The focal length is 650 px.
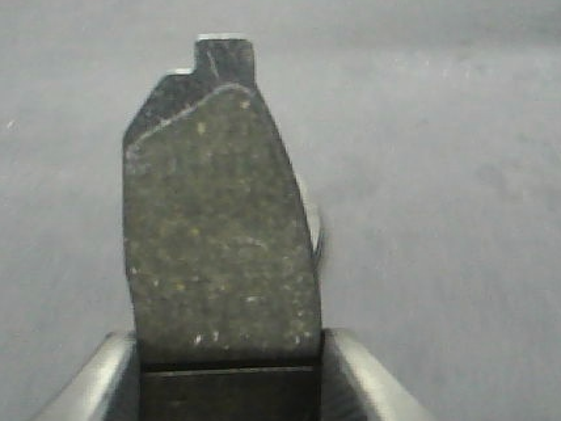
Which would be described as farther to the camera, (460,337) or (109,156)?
(109,156)

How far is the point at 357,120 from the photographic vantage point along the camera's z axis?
1.910 feet

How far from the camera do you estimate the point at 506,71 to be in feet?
2.091

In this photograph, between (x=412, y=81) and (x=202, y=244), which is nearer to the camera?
(x=202, y=244)

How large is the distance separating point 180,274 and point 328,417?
3.6 cm

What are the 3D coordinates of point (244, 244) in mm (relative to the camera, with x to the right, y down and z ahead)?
(-6, 6, 117)

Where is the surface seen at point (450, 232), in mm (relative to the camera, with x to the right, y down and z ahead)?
(120, 16, 472)

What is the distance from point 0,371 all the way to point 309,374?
33.1cm

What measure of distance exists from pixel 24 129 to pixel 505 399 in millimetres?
455

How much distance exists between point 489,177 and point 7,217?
0.375 metres

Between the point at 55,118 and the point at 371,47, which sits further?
the point at 371,47

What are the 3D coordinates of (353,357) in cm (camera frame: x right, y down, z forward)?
(1.2, 2.5, 11.0)

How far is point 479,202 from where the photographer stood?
496 millimetres

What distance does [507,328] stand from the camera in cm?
40.9

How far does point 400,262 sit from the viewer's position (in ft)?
1.476

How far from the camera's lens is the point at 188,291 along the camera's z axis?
11.5cm

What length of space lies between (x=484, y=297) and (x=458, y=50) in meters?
0.331

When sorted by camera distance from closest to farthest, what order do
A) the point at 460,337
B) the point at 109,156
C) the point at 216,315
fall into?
the point at 216,315, the point at 460,337, the point at 109,156

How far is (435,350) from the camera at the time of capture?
1.301 ft

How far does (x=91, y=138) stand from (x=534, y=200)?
0.367 metres

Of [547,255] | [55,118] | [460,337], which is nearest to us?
[460,337]

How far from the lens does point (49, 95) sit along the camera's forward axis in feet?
2.066

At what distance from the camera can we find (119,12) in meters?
0.769
